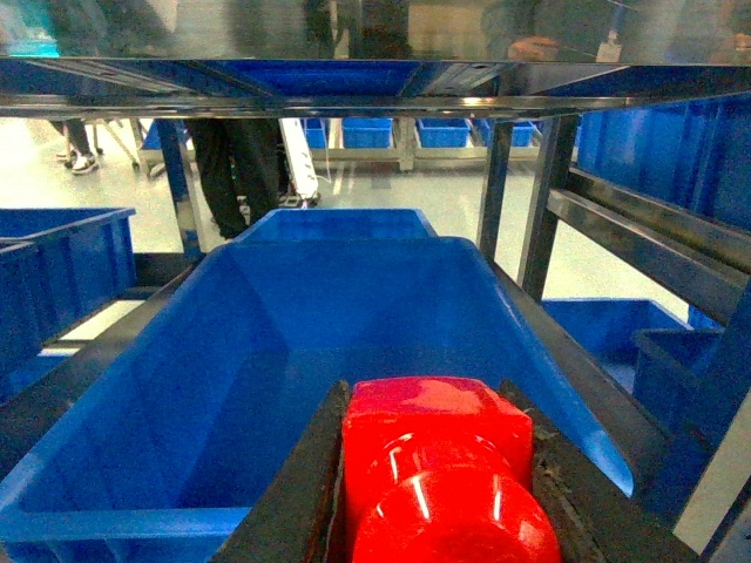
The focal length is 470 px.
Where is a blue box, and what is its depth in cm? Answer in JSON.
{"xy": [279, 225], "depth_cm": 105.7}
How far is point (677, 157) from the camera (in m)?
0.702
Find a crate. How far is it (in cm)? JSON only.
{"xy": [149, 472], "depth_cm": 36.4}
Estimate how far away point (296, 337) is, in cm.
68.4
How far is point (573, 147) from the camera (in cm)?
94.8
